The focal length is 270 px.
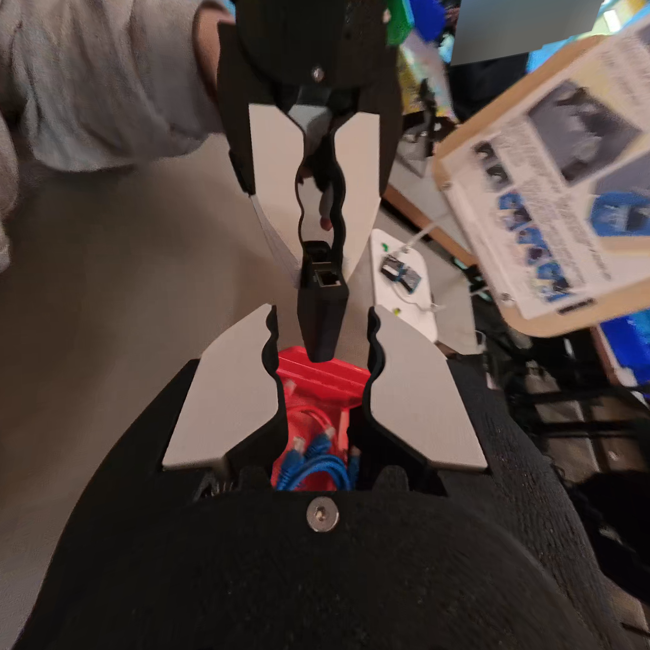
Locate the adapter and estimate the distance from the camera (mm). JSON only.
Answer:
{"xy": [322, 323], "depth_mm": 149}

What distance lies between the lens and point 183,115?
20.7 centimetres

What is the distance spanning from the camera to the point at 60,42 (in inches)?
7.51

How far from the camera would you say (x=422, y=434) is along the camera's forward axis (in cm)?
6.8

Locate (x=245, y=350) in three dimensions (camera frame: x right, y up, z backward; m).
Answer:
(-0.028, -0.009, -0.097)

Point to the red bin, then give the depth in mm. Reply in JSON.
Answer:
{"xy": [323, 372], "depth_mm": 279}

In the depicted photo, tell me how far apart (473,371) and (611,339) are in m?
1.377

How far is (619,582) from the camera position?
49.01 inches

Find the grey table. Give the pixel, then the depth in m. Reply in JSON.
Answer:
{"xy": [141, 281], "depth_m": 0.282}

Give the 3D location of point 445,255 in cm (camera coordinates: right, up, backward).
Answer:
(32.0, 18.5, -72.3)

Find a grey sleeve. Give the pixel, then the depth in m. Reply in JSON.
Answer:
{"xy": [88, 88], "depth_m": 0.203}

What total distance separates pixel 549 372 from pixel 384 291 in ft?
5.856

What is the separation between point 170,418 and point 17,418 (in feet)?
0.762

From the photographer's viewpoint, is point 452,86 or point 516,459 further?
point 452,86

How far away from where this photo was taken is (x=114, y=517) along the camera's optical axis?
0.053m

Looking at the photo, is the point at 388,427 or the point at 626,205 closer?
the point at 388,427

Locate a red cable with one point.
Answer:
(314, 410)

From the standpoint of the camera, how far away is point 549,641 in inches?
1.46

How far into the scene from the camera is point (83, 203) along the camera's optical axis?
276 mm

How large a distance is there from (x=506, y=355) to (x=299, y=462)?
2387 mm

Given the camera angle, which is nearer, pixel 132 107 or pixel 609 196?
pixel 132 107

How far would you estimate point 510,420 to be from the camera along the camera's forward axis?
72mm

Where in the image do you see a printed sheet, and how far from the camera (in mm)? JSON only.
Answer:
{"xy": [548, 197], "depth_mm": 373}
